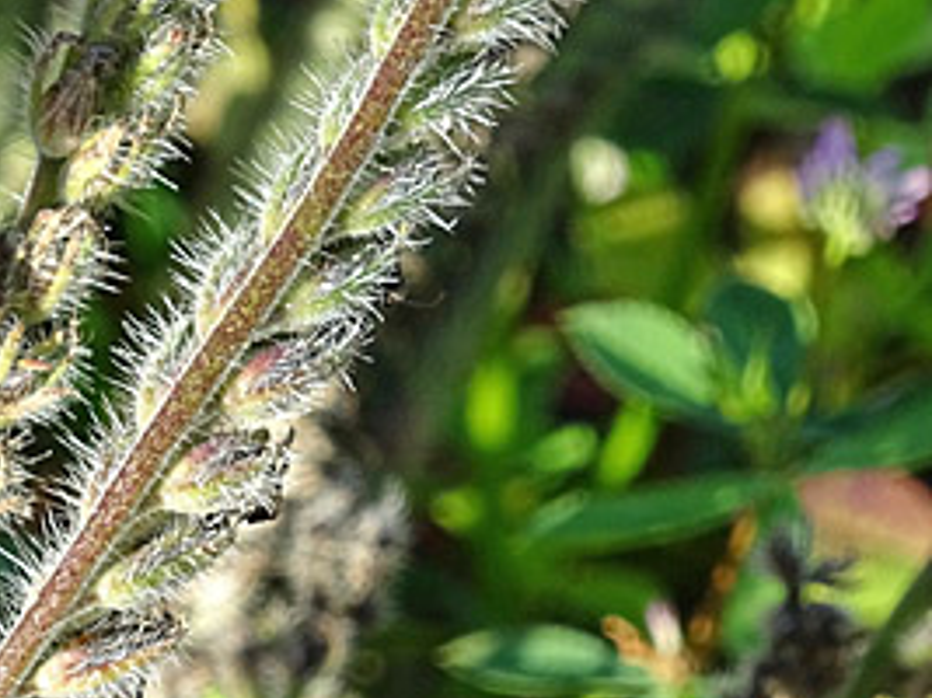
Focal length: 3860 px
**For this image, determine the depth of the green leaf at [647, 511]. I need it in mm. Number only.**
281

